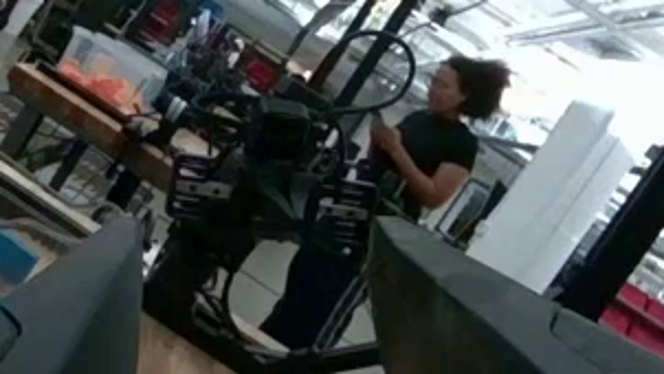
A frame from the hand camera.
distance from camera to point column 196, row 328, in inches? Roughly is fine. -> approximately 30 in
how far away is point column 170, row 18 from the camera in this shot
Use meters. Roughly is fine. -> approximately 4.63 m
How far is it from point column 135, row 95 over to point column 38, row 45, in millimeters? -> approximately 3205 mm
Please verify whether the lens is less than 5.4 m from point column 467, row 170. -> yes
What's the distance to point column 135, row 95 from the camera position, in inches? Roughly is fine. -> approximately 83 in
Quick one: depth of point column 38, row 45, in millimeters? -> approximately 4837 mm
